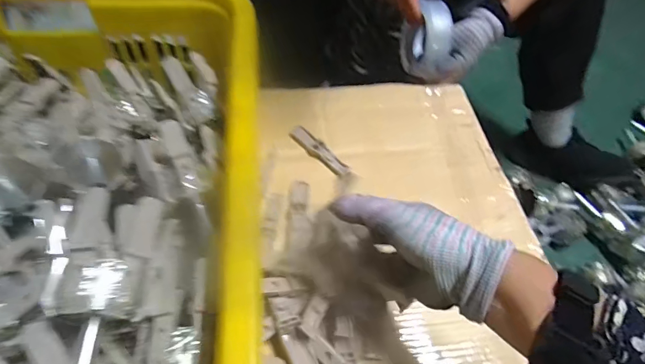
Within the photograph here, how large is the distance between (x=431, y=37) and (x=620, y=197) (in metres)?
0.557

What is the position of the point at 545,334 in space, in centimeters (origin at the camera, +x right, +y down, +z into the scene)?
(13.5, 9.3, 23.7)

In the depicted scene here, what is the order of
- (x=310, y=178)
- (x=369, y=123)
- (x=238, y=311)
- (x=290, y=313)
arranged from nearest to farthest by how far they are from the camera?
(x=238, y=311), (x=290, y=313), (x=310, y=178), (x=369, y=123)

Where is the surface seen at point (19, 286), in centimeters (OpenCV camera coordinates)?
(-27.4, 9.4, 35.2)

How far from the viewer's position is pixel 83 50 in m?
0.694

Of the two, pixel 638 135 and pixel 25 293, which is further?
pixel 638 135

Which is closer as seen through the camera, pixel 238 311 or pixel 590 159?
pixel 238 311

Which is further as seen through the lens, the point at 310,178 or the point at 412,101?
the point at 412,101

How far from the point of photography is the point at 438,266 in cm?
27.3

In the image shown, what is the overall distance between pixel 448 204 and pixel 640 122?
85.8 cm

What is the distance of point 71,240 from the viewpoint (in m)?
0.321

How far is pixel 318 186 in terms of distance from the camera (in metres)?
0.475

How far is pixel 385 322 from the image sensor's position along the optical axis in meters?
0.384

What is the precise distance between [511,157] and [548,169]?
81mm

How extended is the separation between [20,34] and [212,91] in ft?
1.092

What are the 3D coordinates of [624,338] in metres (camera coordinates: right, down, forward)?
(0.166, 0.086, 0.215)

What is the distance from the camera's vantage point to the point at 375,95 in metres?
0.604

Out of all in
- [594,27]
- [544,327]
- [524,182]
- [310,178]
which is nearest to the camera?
[544,327]

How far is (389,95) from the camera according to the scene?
0.603 metres

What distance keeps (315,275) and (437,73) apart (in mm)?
406

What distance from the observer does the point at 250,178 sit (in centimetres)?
36.6

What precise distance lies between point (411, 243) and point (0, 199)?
411 millimetres

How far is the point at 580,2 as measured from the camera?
0.684 m
